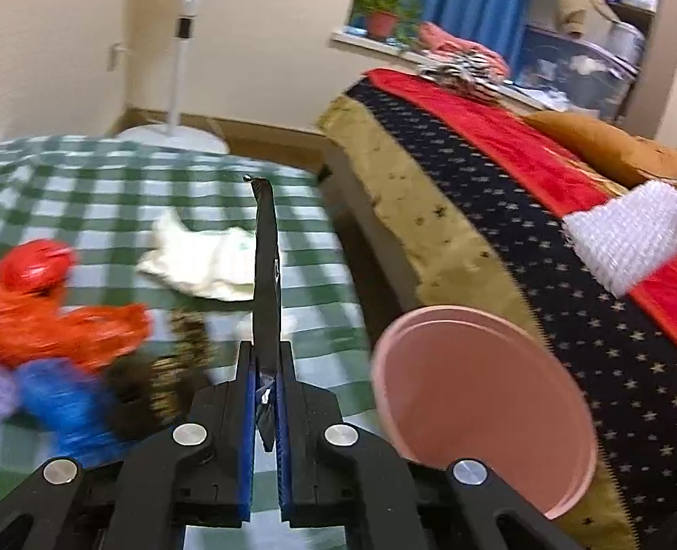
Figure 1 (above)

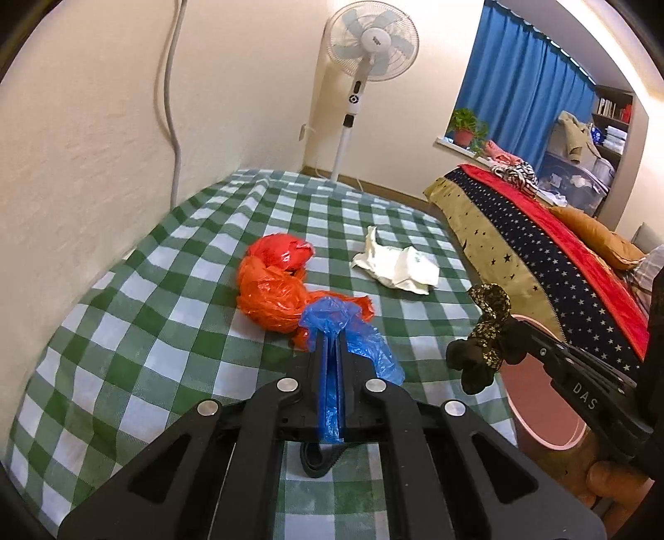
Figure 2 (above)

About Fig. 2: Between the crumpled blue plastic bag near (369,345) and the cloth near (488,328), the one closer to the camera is the crumpled blue plastic bag.
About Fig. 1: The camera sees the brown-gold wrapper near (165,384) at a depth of nine inches.
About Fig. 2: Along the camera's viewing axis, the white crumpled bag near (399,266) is thirteen inches out.
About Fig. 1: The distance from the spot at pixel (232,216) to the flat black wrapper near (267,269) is thirteen inches.
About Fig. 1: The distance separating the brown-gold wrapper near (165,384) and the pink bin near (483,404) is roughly fifteen inches.
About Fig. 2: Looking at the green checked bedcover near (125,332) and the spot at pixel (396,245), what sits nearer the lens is the green checked bedcover near (125,332).
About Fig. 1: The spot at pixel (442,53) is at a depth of sixty-four inches.
